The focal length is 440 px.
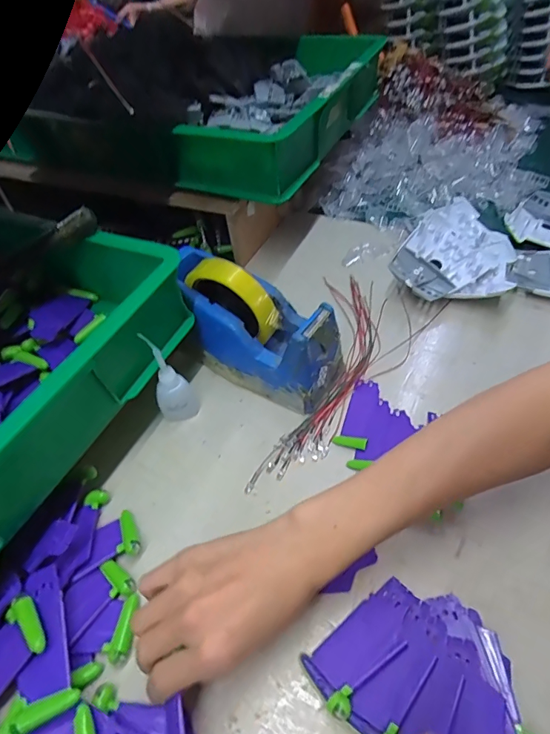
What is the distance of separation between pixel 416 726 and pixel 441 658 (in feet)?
0.134

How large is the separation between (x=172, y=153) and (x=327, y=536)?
0.456 metres

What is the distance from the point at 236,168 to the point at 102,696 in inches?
19.30

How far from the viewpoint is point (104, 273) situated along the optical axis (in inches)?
16.97

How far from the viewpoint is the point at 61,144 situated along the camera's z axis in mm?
614

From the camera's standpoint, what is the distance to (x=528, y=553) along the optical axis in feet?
1.086

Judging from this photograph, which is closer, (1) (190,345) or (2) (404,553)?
(2) (404,553)

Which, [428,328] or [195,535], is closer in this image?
[195,535]

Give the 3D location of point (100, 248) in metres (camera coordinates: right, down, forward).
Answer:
(-0.160, -0.108, 0.402)

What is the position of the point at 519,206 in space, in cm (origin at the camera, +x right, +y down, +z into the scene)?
(30.9, -20.3, 55.4)

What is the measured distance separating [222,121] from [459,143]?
33.8cm

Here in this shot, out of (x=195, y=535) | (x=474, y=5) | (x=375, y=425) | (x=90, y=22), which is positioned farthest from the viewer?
(x=90, y=22)

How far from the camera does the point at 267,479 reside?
38.8 cm

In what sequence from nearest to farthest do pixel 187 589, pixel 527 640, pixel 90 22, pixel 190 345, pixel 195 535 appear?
pixel 187 589 < pixel 527 640 < pixel 195 535 < pixel 190 345 < pixel 90 22

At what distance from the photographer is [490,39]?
0.737 meters

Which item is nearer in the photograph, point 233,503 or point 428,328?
point 233,503

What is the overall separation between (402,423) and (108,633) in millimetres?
289

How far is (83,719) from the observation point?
0.270m

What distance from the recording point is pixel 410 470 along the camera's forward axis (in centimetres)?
28.4

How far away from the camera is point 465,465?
0.922ft

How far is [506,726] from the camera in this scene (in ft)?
0.840

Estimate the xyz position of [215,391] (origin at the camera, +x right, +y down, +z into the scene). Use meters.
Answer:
(-0.062, 0.026, 0.457)

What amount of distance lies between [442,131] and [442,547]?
1.934ft
